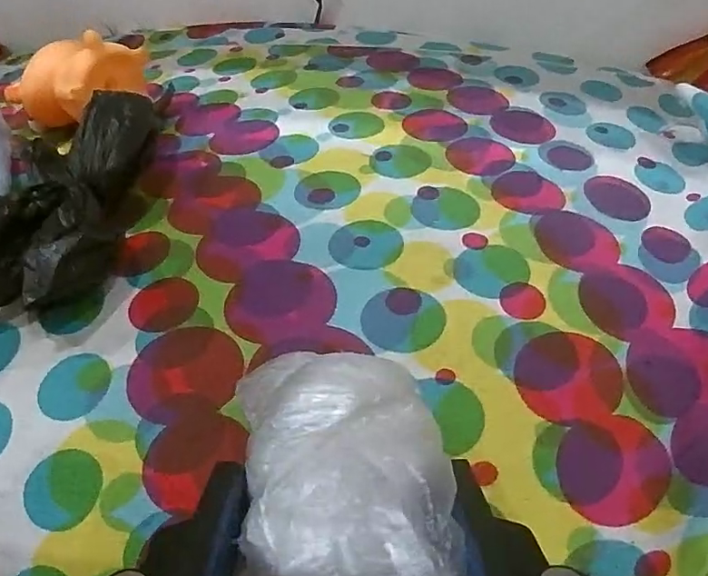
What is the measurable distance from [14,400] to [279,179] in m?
0.126

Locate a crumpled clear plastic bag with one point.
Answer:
(352,528)

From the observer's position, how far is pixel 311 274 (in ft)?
0.578

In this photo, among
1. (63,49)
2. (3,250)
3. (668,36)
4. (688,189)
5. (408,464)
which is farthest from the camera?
(668,36)

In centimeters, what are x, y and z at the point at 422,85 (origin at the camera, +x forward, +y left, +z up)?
(26.5, -3.4, 10.1)

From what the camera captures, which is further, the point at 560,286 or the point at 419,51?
the point at 419,51

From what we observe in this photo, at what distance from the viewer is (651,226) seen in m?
0.188

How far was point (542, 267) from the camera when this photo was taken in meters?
0.174

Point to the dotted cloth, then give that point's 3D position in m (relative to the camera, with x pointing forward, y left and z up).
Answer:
(656, 428), at (0.130, -0.081, -0.036)

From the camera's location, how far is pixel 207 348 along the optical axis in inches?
6.20

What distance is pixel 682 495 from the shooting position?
113 mm

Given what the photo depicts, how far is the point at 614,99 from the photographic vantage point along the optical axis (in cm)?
25.8

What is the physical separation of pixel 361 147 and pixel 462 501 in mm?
163

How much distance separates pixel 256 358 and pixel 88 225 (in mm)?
69

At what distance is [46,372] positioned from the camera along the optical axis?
15.3cm

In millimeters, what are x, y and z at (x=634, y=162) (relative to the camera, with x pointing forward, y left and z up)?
(218, -122, 57)

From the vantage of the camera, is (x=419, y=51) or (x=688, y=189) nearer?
(x=688, y=189)

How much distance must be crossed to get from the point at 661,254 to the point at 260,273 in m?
0.139

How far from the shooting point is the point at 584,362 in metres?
0.148
